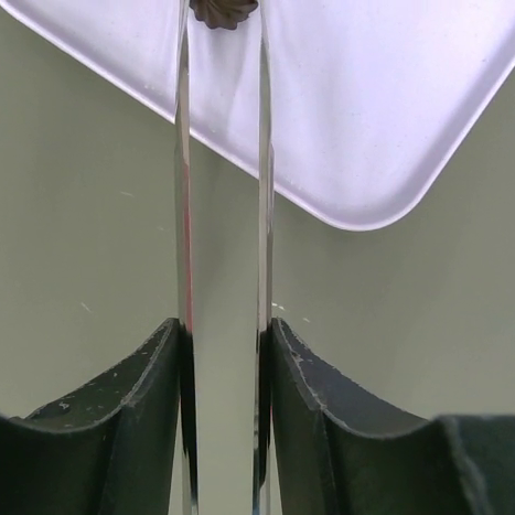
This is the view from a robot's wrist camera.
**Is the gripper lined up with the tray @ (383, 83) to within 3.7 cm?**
no

